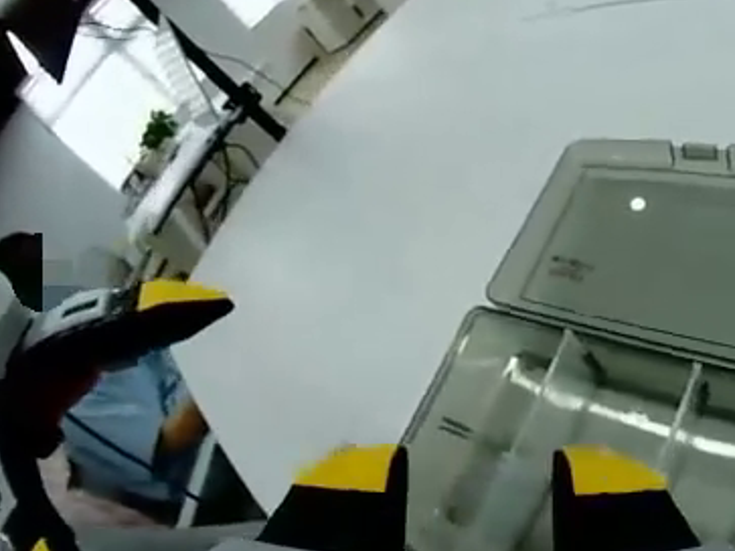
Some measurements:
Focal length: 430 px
distance camera the point at (671,339)
Measure in mm.
Answer: 134 millimeters
i need the depth for the box located at (640,420)
Measure in mm.
Answer: 152 millimeters
Depth to the point at (341,290), please. Measure in mm.
Answer: 365 millimeters
Please determine how far apart the point at (695,201) and the box located at (640,420) are. Measure in mm.
Answer: 109 millimeters
What distance is there between the point at (600,15) and the point at (671,339) in mm?
Answer: 372 millimeters
Quick one: depth of the point at (695,201) in mm?
Answer: 158 millimeters
Does the point at (318,410) appear deeper in the image than the point at (361,481)? Answer yes or no.
Answer: Yes
How far into the scene is the point at (138,65), counting from the camera in mm?
Answer: 3870 millimeters
